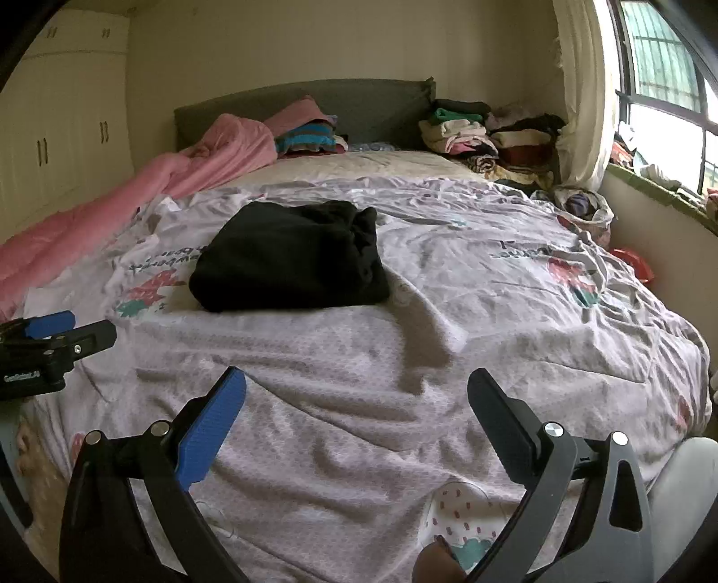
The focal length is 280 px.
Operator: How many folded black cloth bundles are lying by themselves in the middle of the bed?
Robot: There is one black bundle in the middle of the bed.
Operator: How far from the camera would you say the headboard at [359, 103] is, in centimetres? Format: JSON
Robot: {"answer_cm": 170}
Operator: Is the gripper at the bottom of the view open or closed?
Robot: Wide open
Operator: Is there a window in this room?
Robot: Yes, there is a window on the right side.
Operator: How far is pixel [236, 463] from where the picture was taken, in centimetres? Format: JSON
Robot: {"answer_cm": 14}
